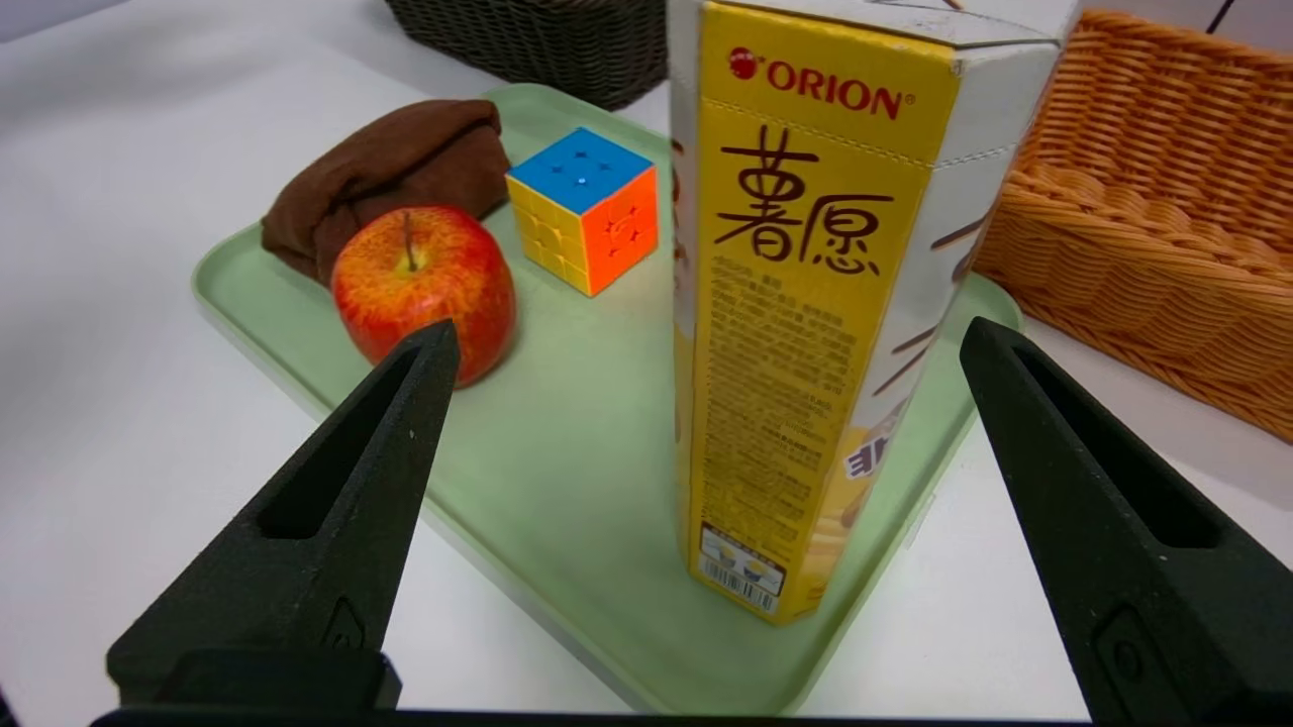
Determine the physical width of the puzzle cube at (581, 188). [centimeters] approx. 8.4 cm
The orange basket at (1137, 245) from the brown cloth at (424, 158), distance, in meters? approx. 0.329 m
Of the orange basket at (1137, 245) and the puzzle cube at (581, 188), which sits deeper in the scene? the puzzle cube
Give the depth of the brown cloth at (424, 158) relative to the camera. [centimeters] approx. 34.7 cm
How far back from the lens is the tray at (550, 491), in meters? approx. 0.281 m
